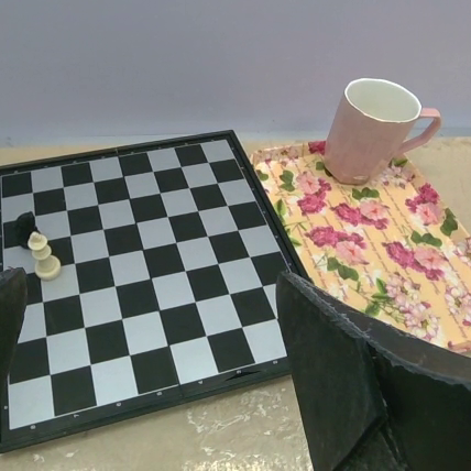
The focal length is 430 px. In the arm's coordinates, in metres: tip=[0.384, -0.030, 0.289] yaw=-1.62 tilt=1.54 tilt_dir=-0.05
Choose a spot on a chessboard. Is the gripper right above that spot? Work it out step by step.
Chessboard: at (156, 319)
Going straight down, the gripper lands at: (157, 449)
Gap right in the image ~ -0.002 m
Gap up in the image ~ 0.106 m
Image right, in the arm's axes = (cos(yaw), sin(yaw)) = (cos(-1.62), sin(-1.62)) = (-0.049, -0.999)
Image up, in the arm's axes = (-sin(yaw), cos(yaw)) = (0.999, -0.049)
Move = gap right * image right + gap up * image up = -0.002 * (-0.049, -0.999) + 0.106 * (0.999, -0.049) = (0.106, -0.003) m
New position = tip + move = (0.384, -0.030) + (0.106, -0.003) = (0.490, -0.033) m
Distance to move = sqrt(0.106**2 + (-0.003)**2) = 0.106 m
Lined up (within 0.02 m)? 0.106 >= 0.02, so no
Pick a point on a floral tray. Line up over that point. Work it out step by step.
Floral tray: at (381, 244)
Going straight down, the gripper lands at: (157, 449)
Gap right in the image ~ 0.252 m
Gap up in the image ~ 0.206 m
Image right, in the arm's axes = (cos(yaw), sin(yaw)) = (cos(-1.62), sin(-1.62)) = (-0.049, -0.999)
Image up, in the arm's axes = (-sin(yaw), cos(yaw)) = (0.999, -0.049)
Move = gap right * image right + gap up * image up = 0.252 * (-0.049, -0.999) + 0.206 * (0.999, -0.049) = (0.193, -0.262) m
New position = tip + move = (0.384, -0.030) + (0.193, -0.262) = (0.577, -0.292) m
Distance to move = sqrt(0.193**2 + (-0.262)**2) = 0.325 m
Lined up before moving (within 0.02 m)? 0.325 >= 0.02, so no
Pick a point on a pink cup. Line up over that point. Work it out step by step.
Pink cup: at (354, 143)
Going straight down, the gripper lands at: (157, 449)
Gap right in the image ~ 0.221 m
Gap up in the image ~ 0.293 m
Image right, in the arm's axes = (cos(yaw), sin(yaw)) = (cos(-1.62), sin(-1.62)) = (-0.049, -0.999)
Image up, in the arm's axes = (-sin(yaw), cos(yaw)) = (0.999, -0.049)
Move = gap right * image right + gap up * image up = 0.221 * (-0.049, -0.999) + 0.293 * (0.999, -0.049) = (0.282, -0.235) m
New position = tip + move = (0.384, -0.030) + (0.282, -0.235) = (0.666, -0.265) m
Distance to move = sqrt(0.282**2 + (-0.235)**2) = 0.367 m
Lined up before moving (within 0.02 m)? 0.367 >= 0.02, so no
